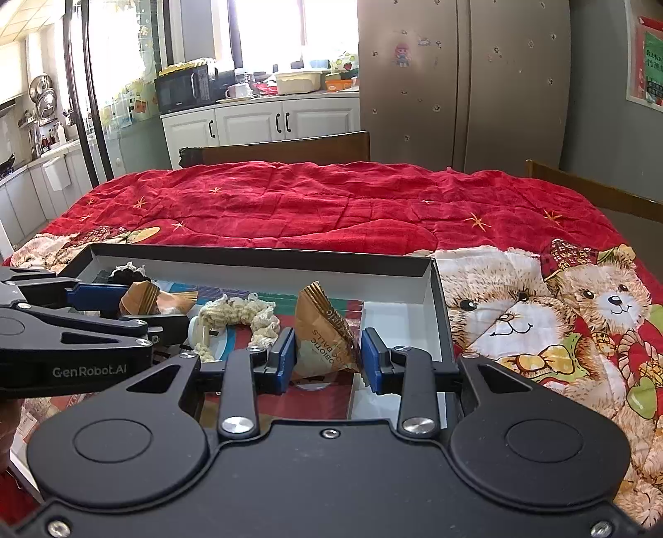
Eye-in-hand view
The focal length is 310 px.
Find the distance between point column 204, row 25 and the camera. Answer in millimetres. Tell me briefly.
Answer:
1611 mm.
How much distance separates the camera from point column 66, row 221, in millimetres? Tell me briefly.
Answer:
Roughly 401 mm.
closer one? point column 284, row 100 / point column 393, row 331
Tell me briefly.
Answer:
Going with point column 393, row 331.
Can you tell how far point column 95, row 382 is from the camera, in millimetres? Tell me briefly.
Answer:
88 mm from the camera.
